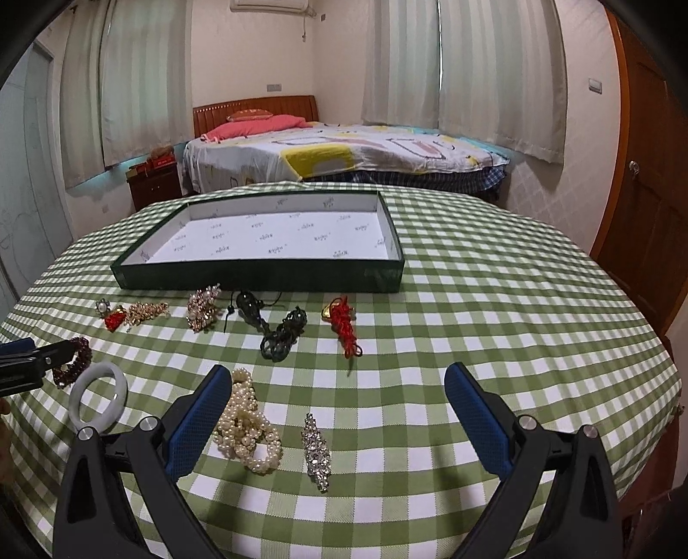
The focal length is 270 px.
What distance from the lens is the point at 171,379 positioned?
0.522ft

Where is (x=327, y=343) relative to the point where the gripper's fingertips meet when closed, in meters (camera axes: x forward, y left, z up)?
(0.062, 0.007, 0.001)

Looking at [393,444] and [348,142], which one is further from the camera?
[348,142]

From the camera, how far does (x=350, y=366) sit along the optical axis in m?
0.175

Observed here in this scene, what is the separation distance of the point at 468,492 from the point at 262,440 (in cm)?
12.1

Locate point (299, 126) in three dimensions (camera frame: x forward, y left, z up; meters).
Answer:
(2.004, 0.327, 1.513)

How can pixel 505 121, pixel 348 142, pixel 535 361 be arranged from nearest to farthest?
pixel 535 361 → pixel 348 142 → pixel 505 121

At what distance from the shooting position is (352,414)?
146 mm

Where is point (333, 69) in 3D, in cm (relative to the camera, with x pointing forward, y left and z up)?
(197.9, 3.0, 233.4)

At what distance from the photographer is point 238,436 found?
126mm

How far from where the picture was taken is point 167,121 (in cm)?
162.1

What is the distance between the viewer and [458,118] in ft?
4.316

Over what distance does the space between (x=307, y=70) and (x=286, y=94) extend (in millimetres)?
422

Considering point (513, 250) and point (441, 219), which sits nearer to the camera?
point (513, 250)

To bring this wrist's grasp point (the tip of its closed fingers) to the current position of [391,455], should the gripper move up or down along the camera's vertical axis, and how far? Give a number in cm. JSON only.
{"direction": "down", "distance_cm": 5.2}

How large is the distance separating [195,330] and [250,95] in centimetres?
286.5

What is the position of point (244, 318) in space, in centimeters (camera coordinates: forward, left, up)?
(21.3, 7.8, -2.0)

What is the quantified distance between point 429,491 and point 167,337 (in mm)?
224

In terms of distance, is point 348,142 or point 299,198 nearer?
point 299,198

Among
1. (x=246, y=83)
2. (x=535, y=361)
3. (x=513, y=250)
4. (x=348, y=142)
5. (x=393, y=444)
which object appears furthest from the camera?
(x=246, y=83)

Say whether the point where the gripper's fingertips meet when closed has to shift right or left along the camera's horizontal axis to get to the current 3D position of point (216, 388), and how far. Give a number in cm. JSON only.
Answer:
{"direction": "left", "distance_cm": 4.8}

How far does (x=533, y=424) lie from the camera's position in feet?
0.191

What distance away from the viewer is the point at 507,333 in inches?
7.49

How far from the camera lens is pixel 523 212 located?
1.302 metres

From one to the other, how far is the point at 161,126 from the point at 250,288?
8.273ft

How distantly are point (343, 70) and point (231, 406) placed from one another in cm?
288.2

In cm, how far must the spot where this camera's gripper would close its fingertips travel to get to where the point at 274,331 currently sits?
7.8
